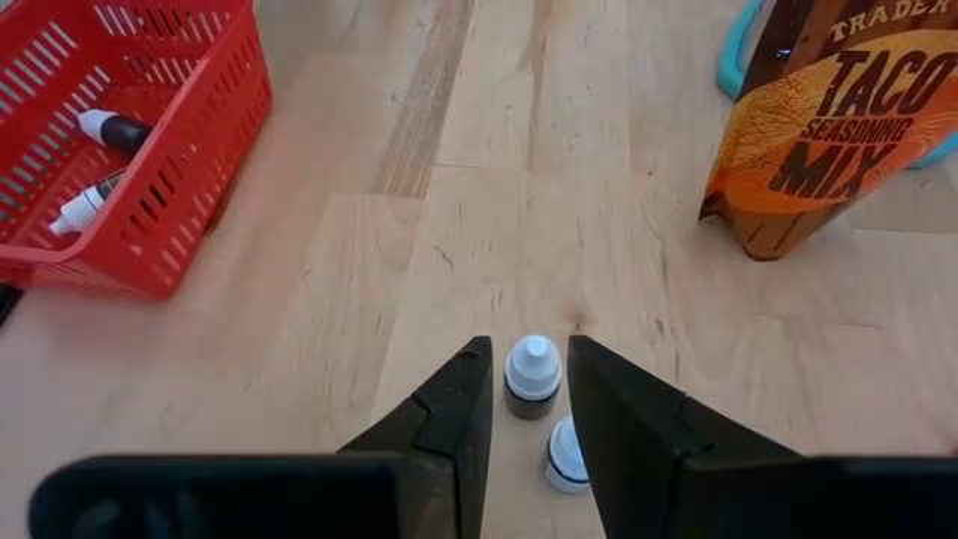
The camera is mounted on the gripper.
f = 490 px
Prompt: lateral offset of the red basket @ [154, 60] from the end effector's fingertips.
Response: Left by 0.186 meters

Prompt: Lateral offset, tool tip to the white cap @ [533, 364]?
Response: Right by 0.004 meters

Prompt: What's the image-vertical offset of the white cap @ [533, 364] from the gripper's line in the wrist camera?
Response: Down by 0.018 meters

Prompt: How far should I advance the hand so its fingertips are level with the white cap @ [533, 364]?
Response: 0.027 meters

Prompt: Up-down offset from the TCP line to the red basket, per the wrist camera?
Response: Up by 0.072 meters

